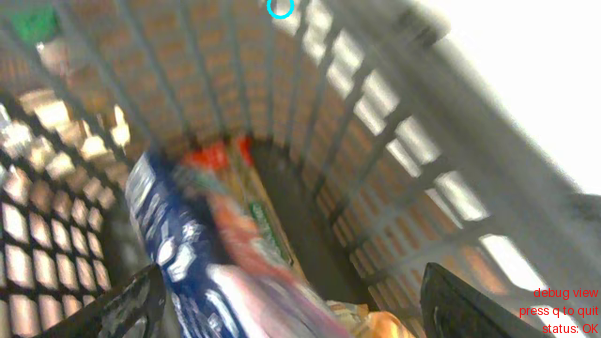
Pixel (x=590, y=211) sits 10 centimetres from the camera.
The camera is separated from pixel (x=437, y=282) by 8 centimetres.
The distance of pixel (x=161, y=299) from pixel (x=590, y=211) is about 14 centimetres.
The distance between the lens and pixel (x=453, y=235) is 17 centimetres.
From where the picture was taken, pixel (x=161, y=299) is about 8 centimetres away.
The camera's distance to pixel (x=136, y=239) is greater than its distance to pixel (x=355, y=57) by 15 centimetres.
